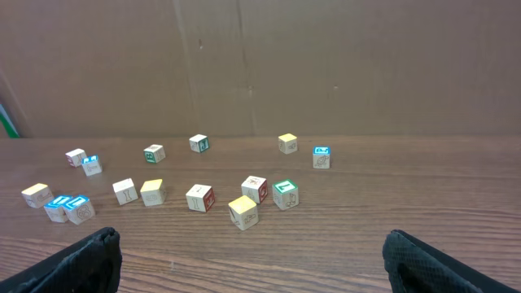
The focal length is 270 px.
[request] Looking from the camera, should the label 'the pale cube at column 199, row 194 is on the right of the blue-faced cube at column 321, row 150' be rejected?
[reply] yes
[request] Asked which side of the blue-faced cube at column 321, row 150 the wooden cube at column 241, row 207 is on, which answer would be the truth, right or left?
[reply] left
